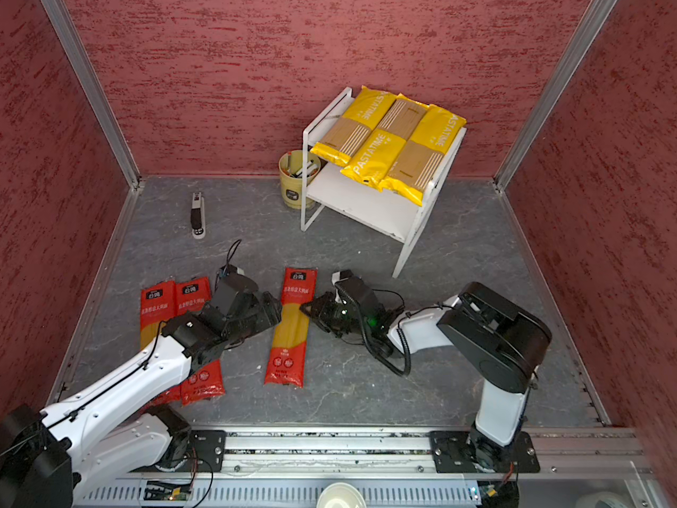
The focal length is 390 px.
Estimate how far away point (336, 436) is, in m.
0.79
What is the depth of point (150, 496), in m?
0.74
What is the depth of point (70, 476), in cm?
41.4
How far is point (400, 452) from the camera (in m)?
0.77
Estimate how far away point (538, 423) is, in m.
0.80
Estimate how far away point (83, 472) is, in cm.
47.6
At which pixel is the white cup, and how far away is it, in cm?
(341, 506), 69.7 cm
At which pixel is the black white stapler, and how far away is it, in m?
(198, 202), 1.113 m
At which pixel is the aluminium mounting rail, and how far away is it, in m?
(282, 451), 0.767 m
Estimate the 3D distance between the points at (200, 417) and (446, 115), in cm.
84.0
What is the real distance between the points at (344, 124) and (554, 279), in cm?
71.1
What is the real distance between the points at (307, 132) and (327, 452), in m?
0.65
